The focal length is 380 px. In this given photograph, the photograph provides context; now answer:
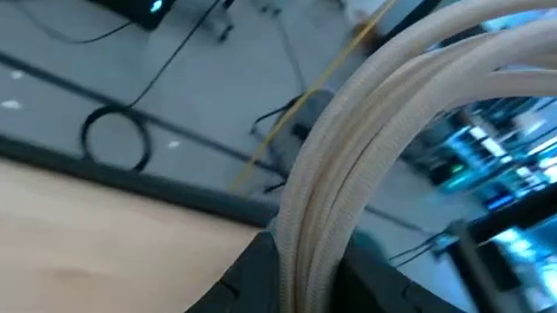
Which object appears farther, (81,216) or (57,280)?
(81,216)

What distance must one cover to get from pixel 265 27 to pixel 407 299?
13.869ft

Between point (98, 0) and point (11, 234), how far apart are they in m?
2.225

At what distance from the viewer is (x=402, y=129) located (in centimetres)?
8.5

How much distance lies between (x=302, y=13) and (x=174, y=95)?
2968 mm

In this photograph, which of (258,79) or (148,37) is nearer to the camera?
(148,37)

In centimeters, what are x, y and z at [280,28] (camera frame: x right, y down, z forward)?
(1.8, -136.3, 419.3)

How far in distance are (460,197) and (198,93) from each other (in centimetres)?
345.5

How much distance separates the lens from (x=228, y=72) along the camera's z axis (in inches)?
115.03

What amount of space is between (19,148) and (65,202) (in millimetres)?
75

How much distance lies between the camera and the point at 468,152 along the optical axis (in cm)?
446.4

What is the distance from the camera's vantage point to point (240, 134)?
99.22 inches

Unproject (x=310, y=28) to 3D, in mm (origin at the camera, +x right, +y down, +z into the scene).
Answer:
(373, -1515, 4674)

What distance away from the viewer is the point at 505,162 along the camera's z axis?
420.1 centimetres

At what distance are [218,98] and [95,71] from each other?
864 millimetres

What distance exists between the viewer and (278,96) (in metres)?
3.338

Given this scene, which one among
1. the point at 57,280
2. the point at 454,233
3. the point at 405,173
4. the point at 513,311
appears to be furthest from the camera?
the point at 405,173

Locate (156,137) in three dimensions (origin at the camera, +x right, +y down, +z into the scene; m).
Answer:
(-0.620, -0.094, 1.928)

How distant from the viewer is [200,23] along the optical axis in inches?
122.14

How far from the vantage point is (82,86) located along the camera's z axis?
176.5 cm

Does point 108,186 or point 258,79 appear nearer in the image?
point 108,186

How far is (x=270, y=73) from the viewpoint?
349.1cm

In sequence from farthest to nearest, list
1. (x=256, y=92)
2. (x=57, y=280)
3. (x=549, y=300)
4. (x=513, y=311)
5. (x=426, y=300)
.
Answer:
(x=256, y=92), (x=549, y=300), (x=513, y=311), (x=57, y=280), (x=426, y=300)
